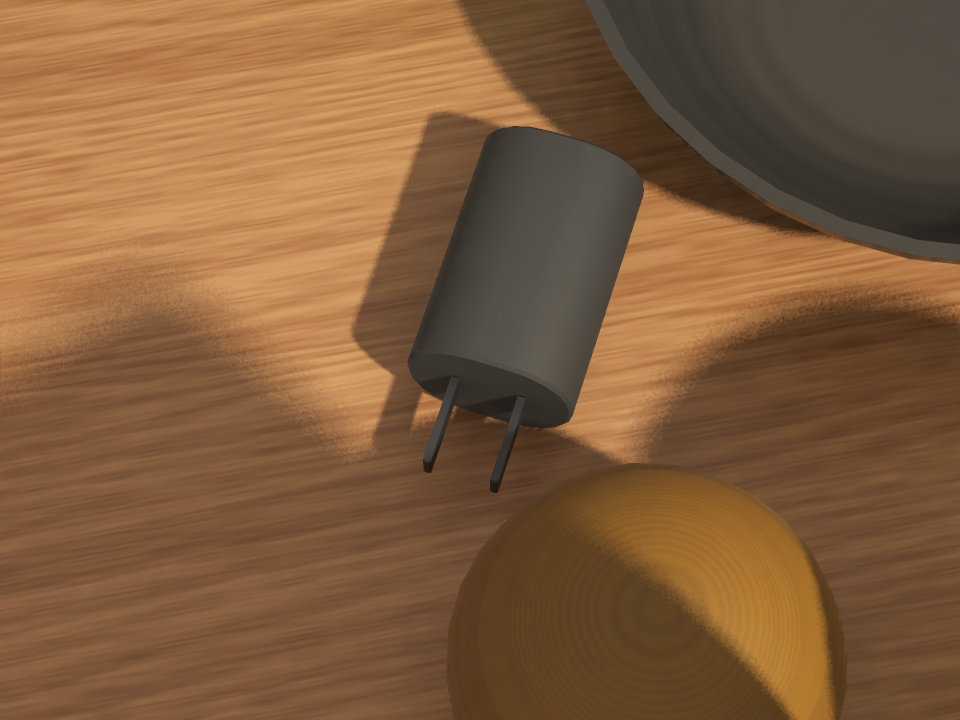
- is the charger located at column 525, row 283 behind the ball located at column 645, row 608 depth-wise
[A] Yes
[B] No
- [A]
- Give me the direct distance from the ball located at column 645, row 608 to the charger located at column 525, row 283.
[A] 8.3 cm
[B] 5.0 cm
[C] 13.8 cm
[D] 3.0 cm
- [A]
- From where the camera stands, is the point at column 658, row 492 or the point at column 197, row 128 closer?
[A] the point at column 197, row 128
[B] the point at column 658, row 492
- [B]
